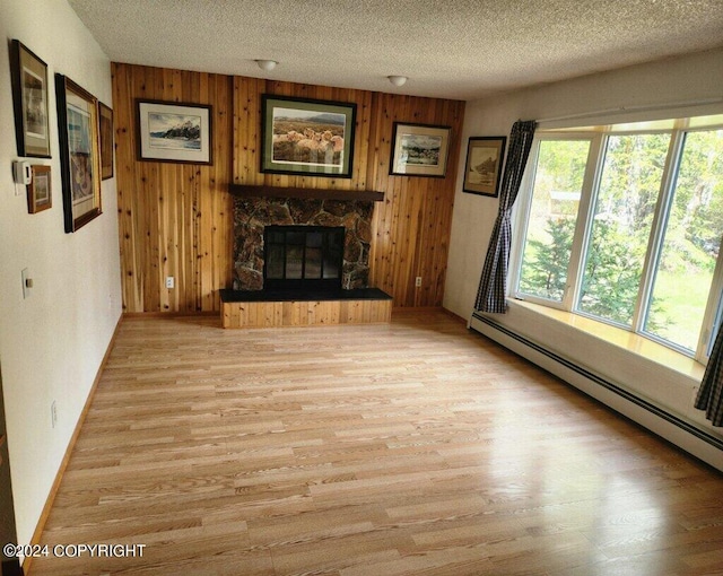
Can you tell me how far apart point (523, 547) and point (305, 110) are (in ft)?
14.0

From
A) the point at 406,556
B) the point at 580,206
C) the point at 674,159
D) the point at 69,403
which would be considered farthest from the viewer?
the point at 580,206

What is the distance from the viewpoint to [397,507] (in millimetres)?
2484

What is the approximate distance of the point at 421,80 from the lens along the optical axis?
4500mm

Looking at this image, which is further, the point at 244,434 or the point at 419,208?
the point at 419,208

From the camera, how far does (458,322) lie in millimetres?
5672

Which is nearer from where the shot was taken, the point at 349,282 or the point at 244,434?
the point at 244,434

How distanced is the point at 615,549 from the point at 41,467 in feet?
8.30

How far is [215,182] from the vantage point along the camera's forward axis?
16.6ft

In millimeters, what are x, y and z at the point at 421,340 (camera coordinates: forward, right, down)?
(4988, 586, 510)

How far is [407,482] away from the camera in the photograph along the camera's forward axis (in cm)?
269

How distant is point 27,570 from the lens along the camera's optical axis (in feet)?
6.35

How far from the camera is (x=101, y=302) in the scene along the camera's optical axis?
3811 millimetres

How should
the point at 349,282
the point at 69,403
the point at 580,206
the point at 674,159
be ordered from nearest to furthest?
the point at 69,403 < the point at 674,159 < the point at 580,206 < the point at 349,282

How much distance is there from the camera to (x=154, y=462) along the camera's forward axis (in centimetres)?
271

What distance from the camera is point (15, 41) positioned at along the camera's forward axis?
1.86 meters

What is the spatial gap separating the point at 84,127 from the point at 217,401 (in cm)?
190

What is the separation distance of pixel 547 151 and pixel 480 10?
2360 mm

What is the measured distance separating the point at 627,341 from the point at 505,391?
94 cm

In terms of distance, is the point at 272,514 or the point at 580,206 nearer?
the point at 272,514

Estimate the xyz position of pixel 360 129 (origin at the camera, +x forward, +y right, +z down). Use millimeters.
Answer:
(5363, -6, -1656)

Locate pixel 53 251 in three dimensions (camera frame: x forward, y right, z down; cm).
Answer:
(242, -145, -17)

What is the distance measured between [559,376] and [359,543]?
8.44 feet
